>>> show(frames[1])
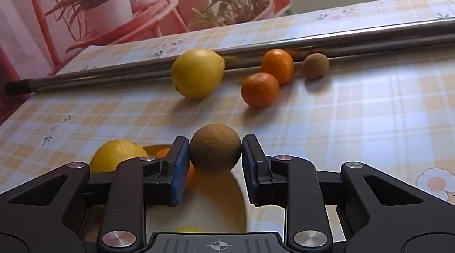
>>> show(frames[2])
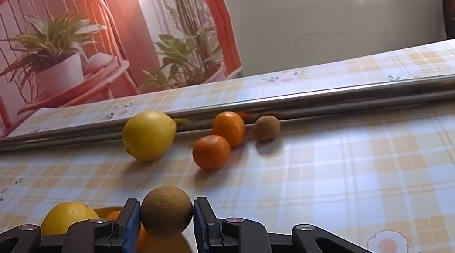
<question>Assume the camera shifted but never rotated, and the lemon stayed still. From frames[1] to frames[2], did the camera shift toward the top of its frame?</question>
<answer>yes</answer>
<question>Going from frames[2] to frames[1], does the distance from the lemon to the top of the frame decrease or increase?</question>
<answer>decrease</answer>
